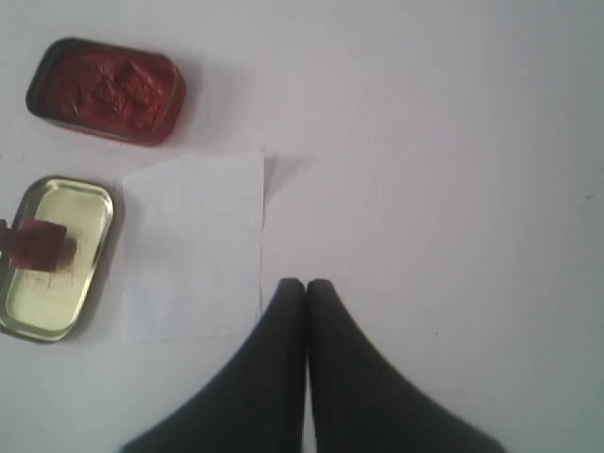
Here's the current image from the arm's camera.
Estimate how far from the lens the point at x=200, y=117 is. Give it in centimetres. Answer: About 41.2 cm.
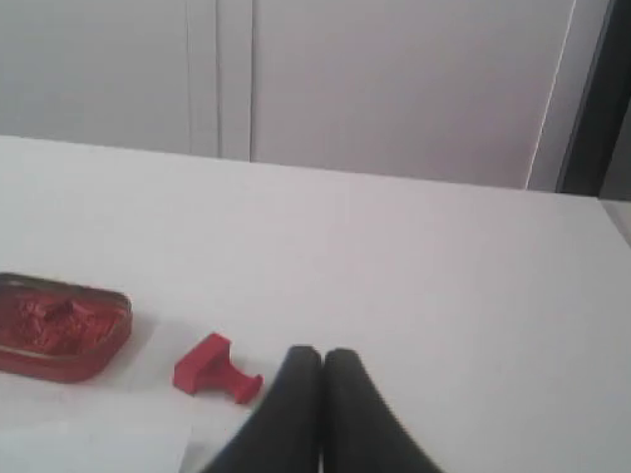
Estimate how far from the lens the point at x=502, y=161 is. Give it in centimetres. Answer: About 95.2 cm.
